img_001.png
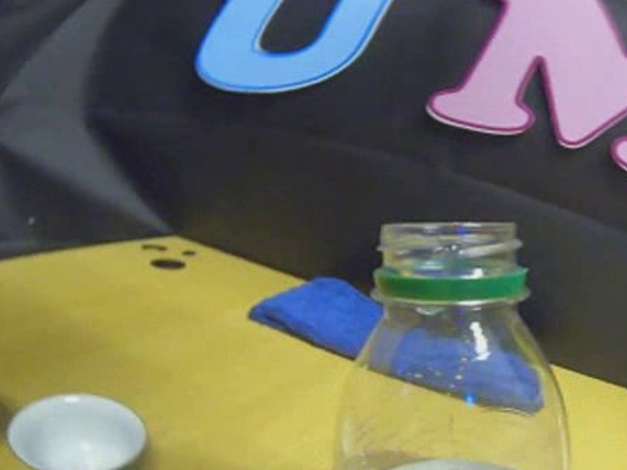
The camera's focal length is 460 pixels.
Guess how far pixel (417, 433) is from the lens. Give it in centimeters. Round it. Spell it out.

nine centimetres

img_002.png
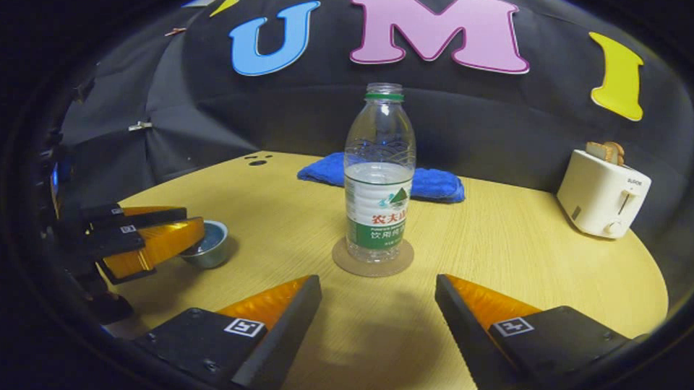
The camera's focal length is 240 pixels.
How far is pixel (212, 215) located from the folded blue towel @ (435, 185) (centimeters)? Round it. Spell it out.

forty centimetres

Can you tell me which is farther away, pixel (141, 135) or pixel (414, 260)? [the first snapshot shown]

pixel (141, 135)

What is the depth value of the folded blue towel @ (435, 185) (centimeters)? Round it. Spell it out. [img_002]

forty centimetres

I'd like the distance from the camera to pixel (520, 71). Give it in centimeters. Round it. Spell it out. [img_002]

thirty-one centimetres

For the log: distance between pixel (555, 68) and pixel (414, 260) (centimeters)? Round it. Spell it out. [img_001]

sixty centimetres

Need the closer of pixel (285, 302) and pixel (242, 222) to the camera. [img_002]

pixel (285, 302)

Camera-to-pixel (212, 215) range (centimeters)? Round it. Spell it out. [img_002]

thirty-seven centimetres

